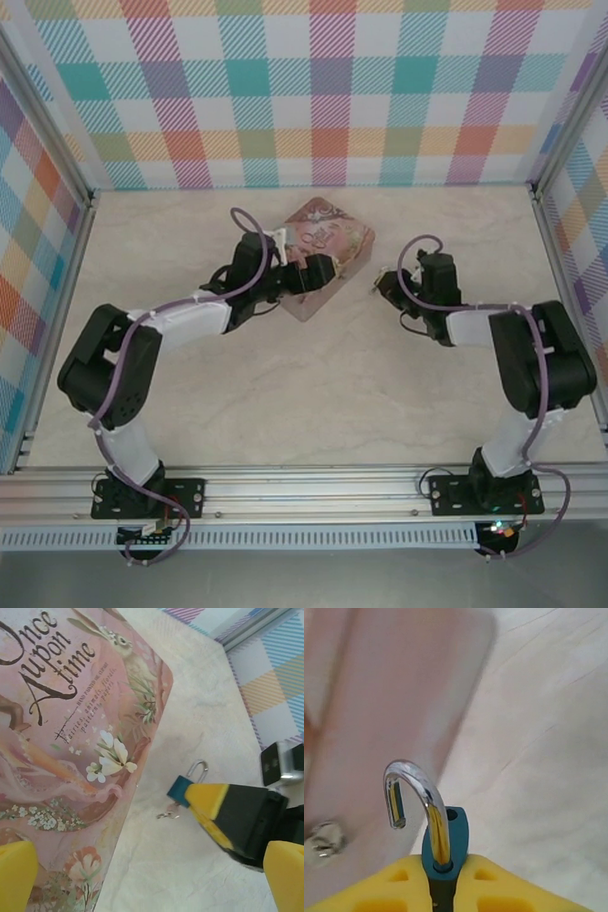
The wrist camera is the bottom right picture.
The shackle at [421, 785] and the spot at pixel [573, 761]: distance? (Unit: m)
0.073 m

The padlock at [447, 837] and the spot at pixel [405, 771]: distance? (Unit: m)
0.019 m

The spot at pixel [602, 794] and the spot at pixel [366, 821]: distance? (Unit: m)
0.101 m

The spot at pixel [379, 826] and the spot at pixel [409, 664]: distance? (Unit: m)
0.079 m

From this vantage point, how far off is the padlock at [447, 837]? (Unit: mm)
86 mm

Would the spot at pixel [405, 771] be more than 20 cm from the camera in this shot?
No

